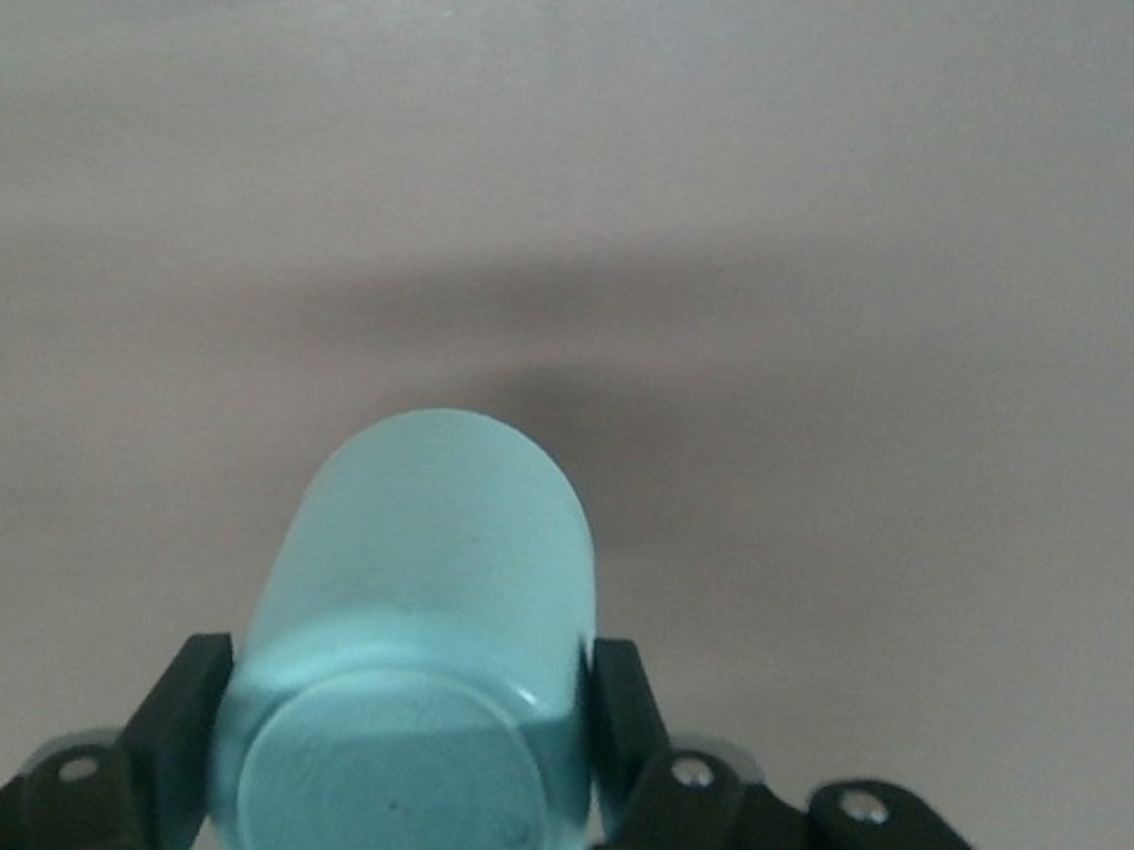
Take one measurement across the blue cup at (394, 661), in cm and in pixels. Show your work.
Real size ≈ 5.3 cm
Endpoints: (241, 657), (586, 667)
Size in pixels = √((586 − 241)² + (667 − 657)²) = 345 px
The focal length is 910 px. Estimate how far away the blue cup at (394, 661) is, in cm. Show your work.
Distance from the camera = focal length × real size ÷ size in pixels = 910 × 5.3 ÷ 345 = 14.0 cm
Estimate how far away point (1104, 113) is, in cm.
33.7
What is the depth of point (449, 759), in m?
0.130
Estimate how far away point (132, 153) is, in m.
0.358
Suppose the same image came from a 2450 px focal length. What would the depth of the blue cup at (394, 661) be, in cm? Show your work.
Distance from the camera = focal length × real size ÷ size in pixels = 2450 × 5.3 ÷ 345 = 37.6 cm
